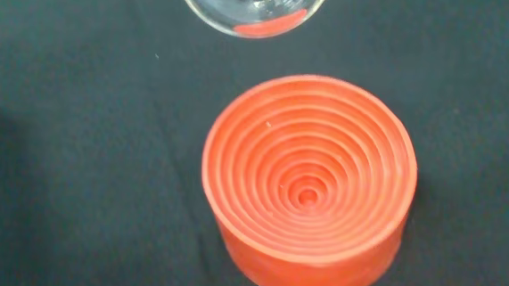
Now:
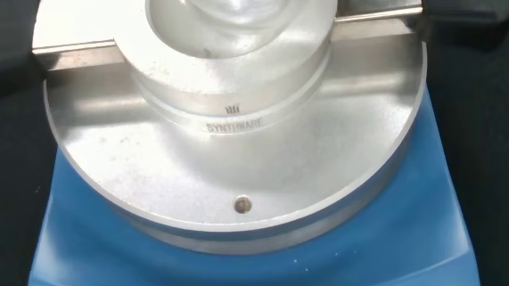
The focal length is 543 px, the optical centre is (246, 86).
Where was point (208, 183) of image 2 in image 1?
out of view
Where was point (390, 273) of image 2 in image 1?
out of view
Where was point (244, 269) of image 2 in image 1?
out of view
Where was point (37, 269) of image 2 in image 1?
out of view
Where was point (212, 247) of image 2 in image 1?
out of view
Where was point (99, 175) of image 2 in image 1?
out of view
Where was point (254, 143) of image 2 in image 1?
out of view
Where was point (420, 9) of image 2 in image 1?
out of view
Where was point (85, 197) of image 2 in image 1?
out of view
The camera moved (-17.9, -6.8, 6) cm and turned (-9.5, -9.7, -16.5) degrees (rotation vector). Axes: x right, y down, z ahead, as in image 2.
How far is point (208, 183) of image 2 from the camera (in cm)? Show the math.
In image 1: out of view, so can't triangulate
Depth ≈ 18.3 cm
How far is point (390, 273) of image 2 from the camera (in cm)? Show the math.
In image 1: out of view, so can't triangulate
Depth ≈ 19.2 cm
